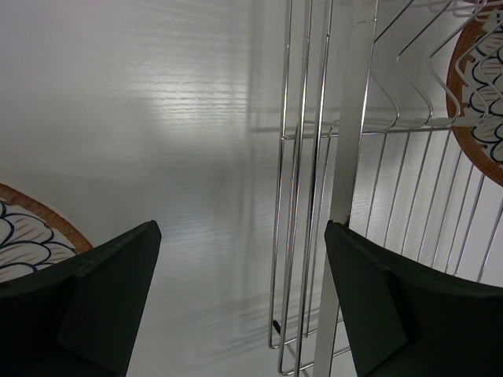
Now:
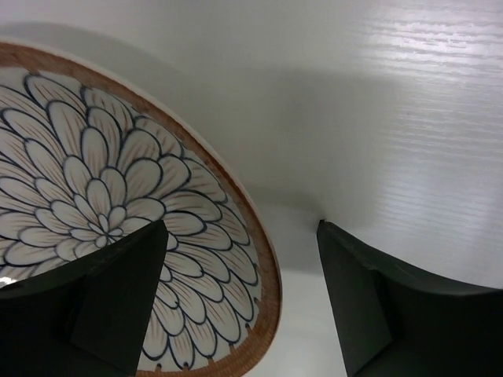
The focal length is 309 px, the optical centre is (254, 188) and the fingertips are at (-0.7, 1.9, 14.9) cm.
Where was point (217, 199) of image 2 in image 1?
[44, 240]
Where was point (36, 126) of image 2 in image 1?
out of view
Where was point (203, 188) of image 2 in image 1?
[28, 235]
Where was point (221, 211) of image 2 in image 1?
[49, 249]
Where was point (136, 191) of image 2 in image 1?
out of view
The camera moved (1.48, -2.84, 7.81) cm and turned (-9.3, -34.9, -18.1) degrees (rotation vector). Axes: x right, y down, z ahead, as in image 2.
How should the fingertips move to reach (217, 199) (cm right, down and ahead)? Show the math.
Match in image 1: (44, 240)
Lens distortion: small
Corrected for the turn = (44, 240) rotated by (9.3, 34.9, 18.1) degrees = (258, 155)
Parallax in y = 155 - 199 = -44 px
Pixels from centre = 155 - 188 = -33 px
Depth = (focal length * move down - pixels from centre * move ahead) / parallax = (309 * (-2.84) - (-33) * 7.81) / (-44) = (-877.56 - (-257.73)) / (-44) = -619.83 / (-44) = 14.1 cm
Right of the camera = (x - centre x) * depth / focal length = (217 - 254) * 14.1 / 309 = -1.7 cm
Down from the camera = (y - centre y) * depth / focal length = (199 - 188) * 14.1 / 309 = 0.5 cm
From the fingertips = (right, down, depth) - fingertips = (-1.7, 0.5, 14.1) - (-0.7, 1.9, 14.9) = (-1.0, -1.4, -0.8) cm
Between the fingers? maybe
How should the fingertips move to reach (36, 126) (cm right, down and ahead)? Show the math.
Match in image 1: out of view, so can't triangulate
Estimated depth ≈ 14.2 cm
Right of the camera ≈ -10.2 cm
Down from the camera ≈ -2.9 cm
From the fingertips = (right, down, depth) - fingertips = (-10.2, -2.9, 14.2) - (-0.7, 1.9, 14.9) = (-9.5, -4.8, -0.7) cm
Between the fingers? no
